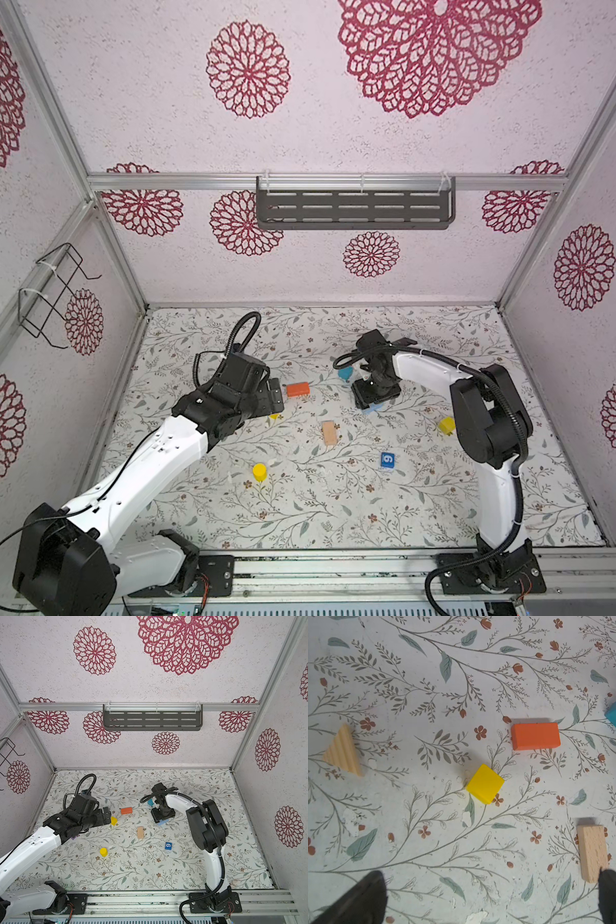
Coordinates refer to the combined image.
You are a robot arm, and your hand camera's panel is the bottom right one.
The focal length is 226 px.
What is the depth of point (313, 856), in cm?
21.6
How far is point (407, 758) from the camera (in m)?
0.255
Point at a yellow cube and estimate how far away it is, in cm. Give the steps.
Position in the image: (485, 783)
Opposite edges: (473, 776), (497, 793)
Size in pixels = √((497 - 473)² + (793 - 776)²) = 29 px
Physical size ≈ 3.1 cm
Depth = focal length · physical size / size in pixels = 226 · 3.1 / 29 = 24.2 cm
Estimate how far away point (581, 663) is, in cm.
34.7
